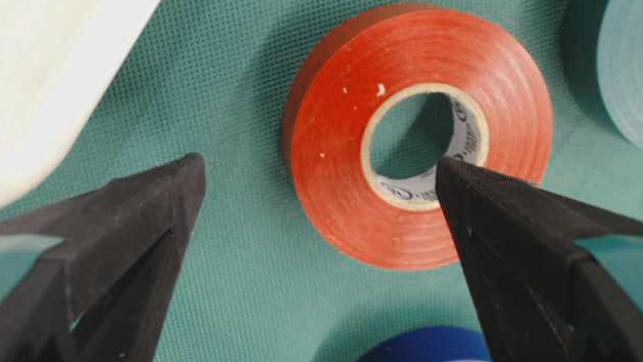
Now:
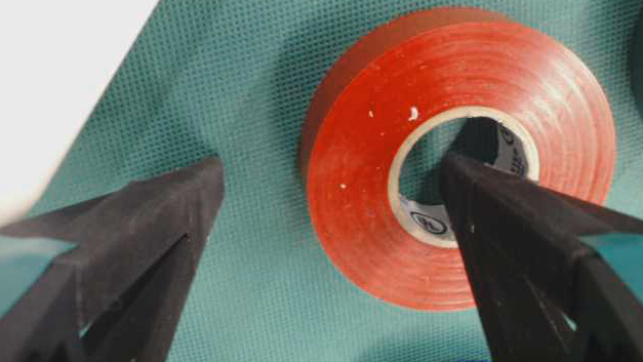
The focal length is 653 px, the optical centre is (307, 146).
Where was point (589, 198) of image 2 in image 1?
[532, 167]
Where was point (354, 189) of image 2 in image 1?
[331, 157]
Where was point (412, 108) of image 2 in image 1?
[379, 84]
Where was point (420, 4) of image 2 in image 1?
[383, 0]
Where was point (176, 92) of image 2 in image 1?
[174, 79]
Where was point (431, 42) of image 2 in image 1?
[394, 27]
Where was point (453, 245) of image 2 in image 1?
[419, 208]
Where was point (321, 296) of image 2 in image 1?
[303, 267]
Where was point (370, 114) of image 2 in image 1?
[344, 90]
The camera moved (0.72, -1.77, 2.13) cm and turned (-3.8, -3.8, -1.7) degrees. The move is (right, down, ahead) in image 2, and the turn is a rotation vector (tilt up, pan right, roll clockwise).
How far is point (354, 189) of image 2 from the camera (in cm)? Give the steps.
Match in image 1: (331, 157)
Lens distortion: small
With the camera's turn undone = (331, 157) rotated by (3.8, 3.8, 1.7) degrees = (375, 115)
Shift in y = 115 - 189 = -74 px
Pixels from centre = 115 - 146 = -31 px
Depth = (focal length · move down - pixels from centre · move ahead) / shift = (653 · (-1.77) - (-31) · 2.13) / (-74) = (-1155.81 - (-66.03)) / (-74) = -1089.78 / (-74) = 14.7 cm
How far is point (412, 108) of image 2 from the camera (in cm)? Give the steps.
Match in image 1: (379, 84)
Lens distortion: small
With the camera's turn undone = (379, 84) rotated by (3.8, 3.8, 1.7) degrees = (427, 42)
Shift in y = 42 - 108 = -66 px
Pixels from centre = 42 - 146 = -104 px
Depth = (focal length · move down - pixels from centre · move ahead) / shift = (653 · (-1.77) - (-104) · 2.13) / (-66) = (-1155.81 - (-221.52)) / (-66) = -934.29 / (-66) = 14.2 cm
